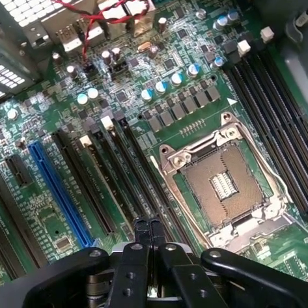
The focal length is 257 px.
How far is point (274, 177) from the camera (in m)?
0.205
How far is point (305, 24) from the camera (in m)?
0.176
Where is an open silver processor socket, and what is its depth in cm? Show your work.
Position in the image: (221, 180)
Endpoints: (200, 139), (255, 236)
Apparent span = √((255 - 200)² + (236 - 139)²) = 112 px
True span ≈ 8.5 cm
Depth = focal length × true span / apparent span = 257 × 8.5 / 112 = 19.5 cm
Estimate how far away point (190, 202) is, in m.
0.204
